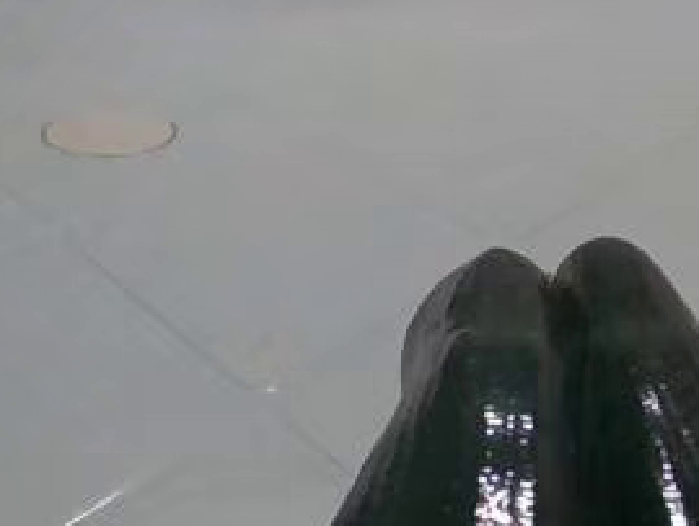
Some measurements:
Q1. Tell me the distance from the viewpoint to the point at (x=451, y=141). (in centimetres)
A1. Looks like 40.5 centimetres.

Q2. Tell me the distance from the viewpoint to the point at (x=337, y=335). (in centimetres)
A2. Looks like 27.8 centimetres.

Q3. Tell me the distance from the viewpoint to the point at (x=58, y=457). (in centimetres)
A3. Looks like 23.4 centimetres.

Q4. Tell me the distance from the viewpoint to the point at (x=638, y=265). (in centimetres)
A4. Looks like 8.7 centimetres.

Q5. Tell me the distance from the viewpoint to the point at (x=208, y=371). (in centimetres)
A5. Looks like 26.3 centimetres.

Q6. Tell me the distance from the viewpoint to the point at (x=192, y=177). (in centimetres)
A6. Looks like 36.6 centimetres.

